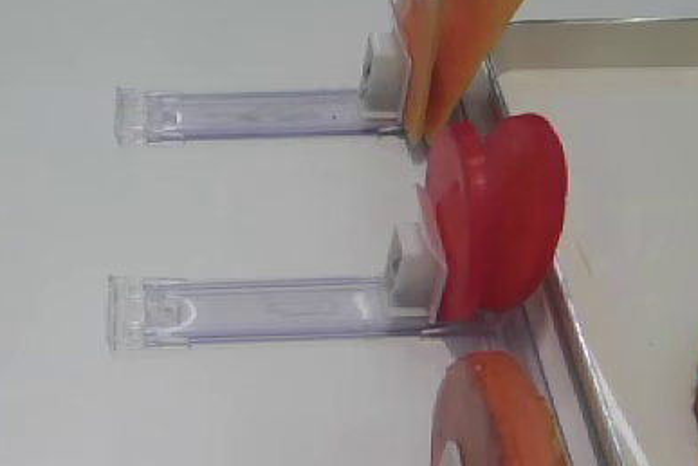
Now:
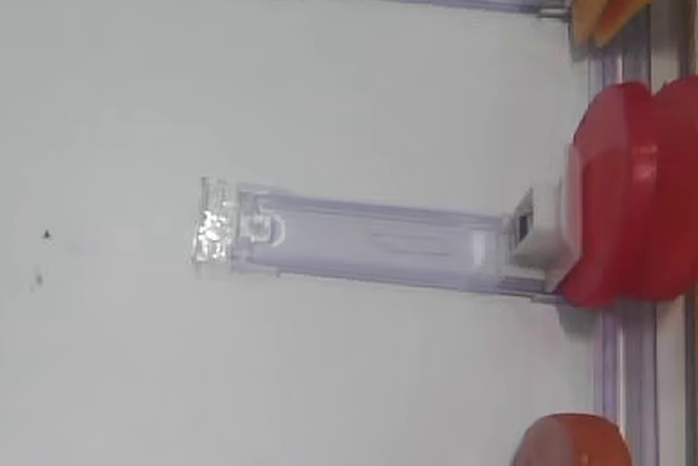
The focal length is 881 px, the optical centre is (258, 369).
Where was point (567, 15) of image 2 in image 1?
[401, 130]
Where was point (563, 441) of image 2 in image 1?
[460, 377]
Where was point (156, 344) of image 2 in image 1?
[79, 416]
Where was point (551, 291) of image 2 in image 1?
[434, 322]
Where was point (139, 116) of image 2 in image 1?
[47, 240]
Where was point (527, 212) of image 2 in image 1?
[397, 254]
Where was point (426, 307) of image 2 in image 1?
[328, 355]
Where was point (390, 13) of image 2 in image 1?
[256, 147]
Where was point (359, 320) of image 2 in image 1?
[269, 372]
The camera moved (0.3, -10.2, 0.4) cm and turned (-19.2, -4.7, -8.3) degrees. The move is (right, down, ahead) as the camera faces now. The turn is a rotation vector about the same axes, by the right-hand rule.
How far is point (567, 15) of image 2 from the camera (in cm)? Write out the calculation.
In image 1: (401, 130)
Lens distortion: small
Corrected for the turn = (401, 130) rotated by (19.2, 4.7, 8.3) degrees = (571, -206)
Parallax in y = -206 - 15 = -221 px
Pixels from centre = -206 - 369 = -575 px
Depth = (focal length × move down - pixels from centre × move ahead) / parallax = (881 × (-10.2) - (-575) × 0.4) / (-221) = (-8986.2 - (-230)) / (-221) = -8756.2 / (-221) = 39.6 cm
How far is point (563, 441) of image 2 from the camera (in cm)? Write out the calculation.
In image 1: (460, 377)
Lens distortion: small
Corrected for the turn = (460, 377) rotated by (19.2, 4.7, 8.3) degrees = (569, 107)
Parallax in y = 107 - 441 = -334 px
Pixels from centre = 107 - 369 = -262 px
Depth = (focal length × move down - pixels from centre × move ahead) / parallax = (881 × (-10.2) - (-262) × 0.4) / (-334) = (-8986.2 - (-104.8)) / (-334) = -8881.4 / (-334) = 26.6 cm
